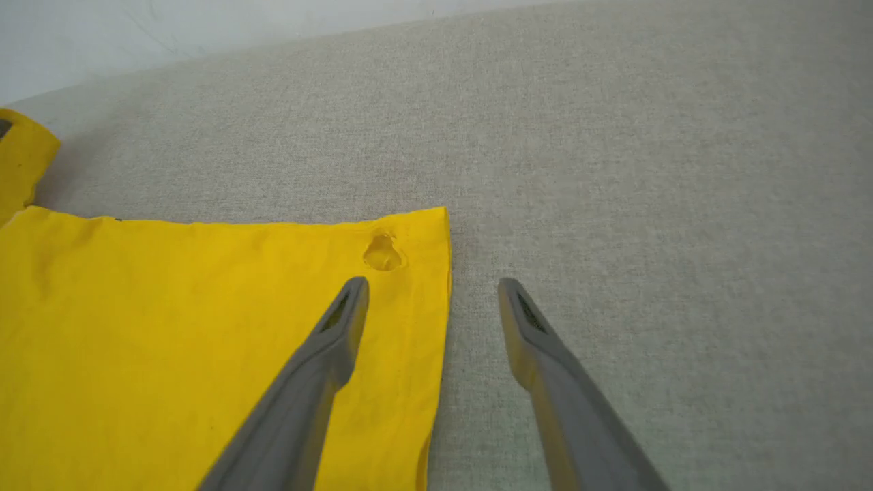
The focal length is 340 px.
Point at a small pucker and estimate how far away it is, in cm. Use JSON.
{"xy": [382, 253], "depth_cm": 16.4}
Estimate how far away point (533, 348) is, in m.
0.078
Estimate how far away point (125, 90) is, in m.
0.338
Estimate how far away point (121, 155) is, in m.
0.261
